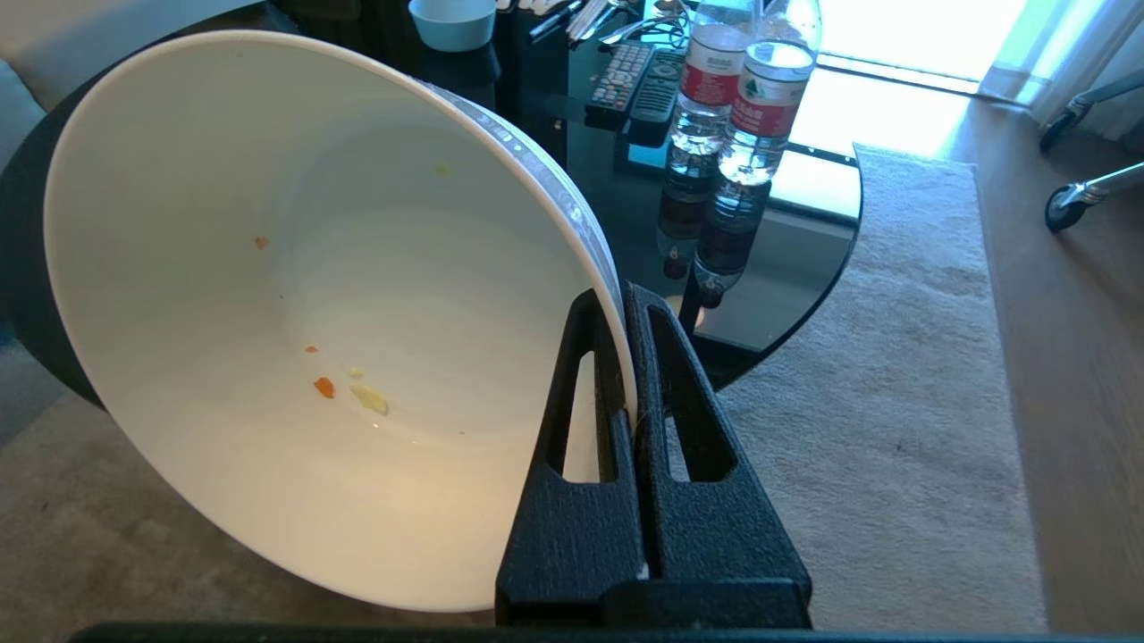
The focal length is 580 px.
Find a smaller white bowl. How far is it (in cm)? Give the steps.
Pixel: (450, 29)
Edge pixels: (416, 26), (493, 26)
Apparent size = 493 - 416 = 77 px
Real size: about 10.6 cm
Distance = focal length * real size / apparent size = 580 * 10.6 / 77 = 79.8 cm
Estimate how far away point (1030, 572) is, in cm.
76.7
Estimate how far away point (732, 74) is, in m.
0.565
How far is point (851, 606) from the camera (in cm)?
73.5
